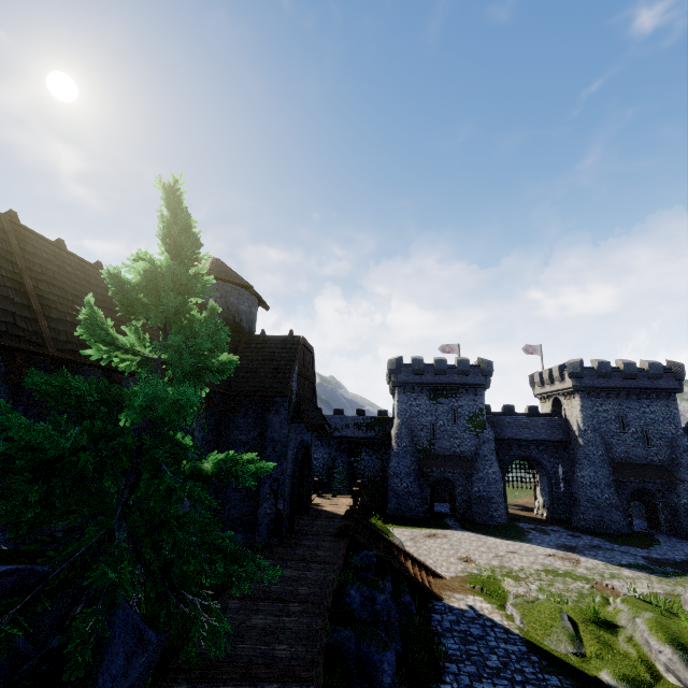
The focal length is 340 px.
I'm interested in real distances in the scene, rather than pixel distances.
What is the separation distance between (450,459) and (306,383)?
25.2m

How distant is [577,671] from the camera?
33.1ft

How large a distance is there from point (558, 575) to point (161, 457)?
86.7ft

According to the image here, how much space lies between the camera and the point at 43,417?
22.8 ft

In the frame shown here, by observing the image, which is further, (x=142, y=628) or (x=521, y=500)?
(x=521, y=500)

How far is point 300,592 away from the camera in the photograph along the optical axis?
987cm

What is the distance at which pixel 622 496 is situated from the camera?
35219 mm

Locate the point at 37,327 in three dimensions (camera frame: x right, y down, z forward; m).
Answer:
(-6.08, -0.33, 6.81)

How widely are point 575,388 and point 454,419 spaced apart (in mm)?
13687

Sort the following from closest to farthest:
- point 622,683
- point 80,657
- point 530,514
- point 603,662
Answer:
point 80,657 → point 622,683 → point 603,662 → point 530,514

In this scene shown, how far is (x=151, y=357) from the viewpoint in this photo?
6.56 metres

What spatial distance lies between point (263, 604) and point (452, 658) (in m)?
6.14

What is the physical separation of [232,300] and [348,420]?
2780cm

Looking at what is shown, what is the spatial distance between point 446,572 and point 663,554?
20.4 metres

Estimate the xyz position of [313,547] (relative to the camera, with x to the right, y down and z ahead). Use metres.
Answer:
(-1.20, 8.00, 13.51)

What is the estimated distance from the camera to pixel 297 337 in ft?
57.1

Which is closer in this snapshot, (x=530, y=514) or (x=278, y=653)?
(x=278, y=653)

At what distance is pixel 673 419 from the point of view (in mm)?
36344

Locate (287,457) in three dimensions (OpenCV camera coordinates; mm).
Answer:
(-2408, 4840, 14680)

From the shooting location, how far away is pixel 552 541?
29.8 metres

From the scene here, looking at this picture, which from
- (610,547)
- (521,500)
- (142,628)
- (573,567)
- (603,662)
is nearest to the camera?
(142,628)

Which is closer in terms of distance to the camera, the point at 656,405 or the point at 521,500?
the point at 656,405

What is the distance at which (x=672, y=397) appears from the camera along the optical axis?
121 feet
